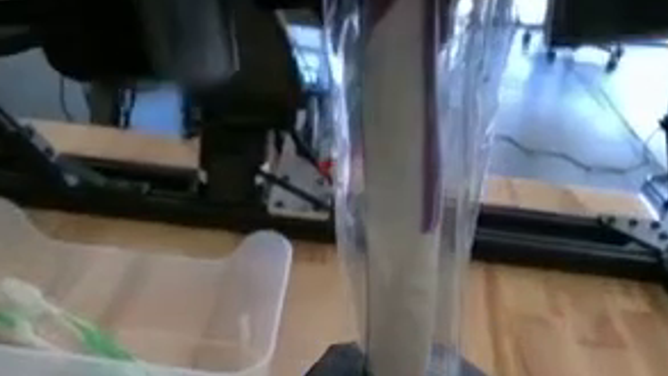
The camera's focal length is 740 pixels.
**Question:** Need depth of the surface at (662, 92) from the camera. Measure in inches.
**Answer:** Around 157.1 inches.

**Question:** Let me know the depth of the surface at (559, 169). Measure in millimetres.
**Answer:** Around 3087 millimetres.

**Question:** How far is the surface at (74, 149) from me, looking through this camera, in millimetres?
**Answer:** Around 693 millimetres.

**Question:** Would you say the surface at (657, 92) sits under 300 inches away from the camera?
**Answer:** Yes.

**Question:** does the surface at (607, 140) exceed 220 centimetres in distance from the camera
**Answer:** Yes.

